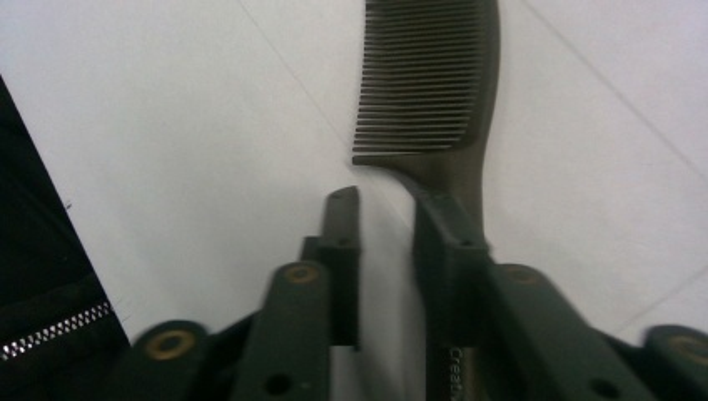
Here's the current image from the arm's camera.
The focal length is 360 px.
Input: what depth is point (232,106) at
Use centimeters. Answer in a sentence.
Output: From the lens, point (232,106) is about 15.0 centimetres away.
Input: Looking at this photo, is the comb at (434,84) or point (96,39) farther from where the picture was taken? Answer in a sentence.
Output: Comparing how far the comb at (434,84) and point (96,39) are from the camera, the farther is point (96,39).
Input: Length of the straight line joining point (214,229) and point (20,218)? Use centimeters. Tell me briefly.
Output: Straight-line distance, point (214,229) to point (20,218): 8.6 centimetres.
